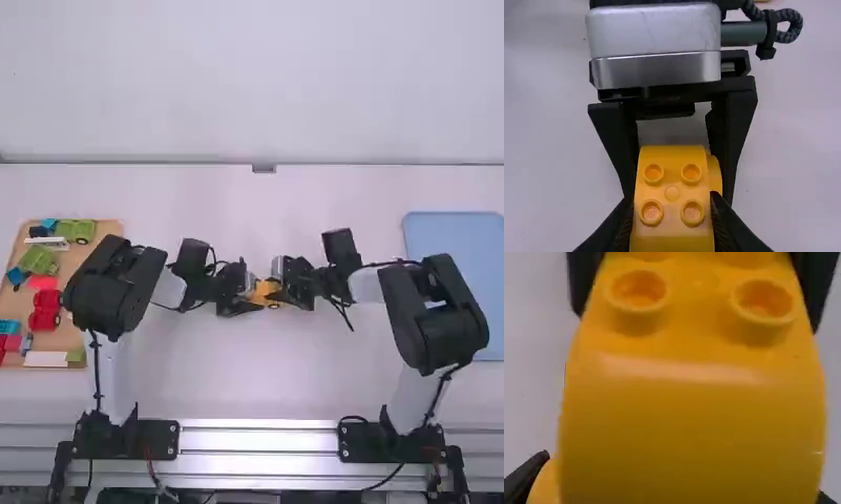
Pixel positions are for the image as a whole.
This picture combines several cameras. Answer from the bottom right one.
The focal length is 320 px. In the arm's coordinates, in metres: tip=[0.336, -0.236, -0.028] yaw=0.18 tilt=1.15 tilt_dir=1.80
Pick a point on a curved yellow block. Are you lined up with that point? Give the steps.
Curved yellow block: pixel (692, 439)
Going straight down, the gripper lands at: (652, 466)
Offset right in the picture ~ 0.011 m
Offset up in the picture ~ -0.017 m (measured parallel to the ground, though from here the point appears above the landing spot)
Picture right, in the arm's axes = (cos(yaw), sin(yaw)) = (cos(0.18), sin(0.18)) = (0.984, 0.179)
Picture up, in the arm's axes = (-sin(yaw), cos(yaw)) = (-0.179, 0.984)
Move = offset right * picture right + offset up * picture up = 0.011 * (0.984, 0.179) + (-0.017) * (-0.179, 0.984) = (0.014, -0.015) m
Target = tip + move = (0.336, -0.236) + (0.014, -0.015) = (0.350, -0.251) m
Distance to move = sqrt(0.014**2 + (-0.015)**2) = 0.021 m
Lined up (within 0.02 m)? 0.021 >= 0.02, so no
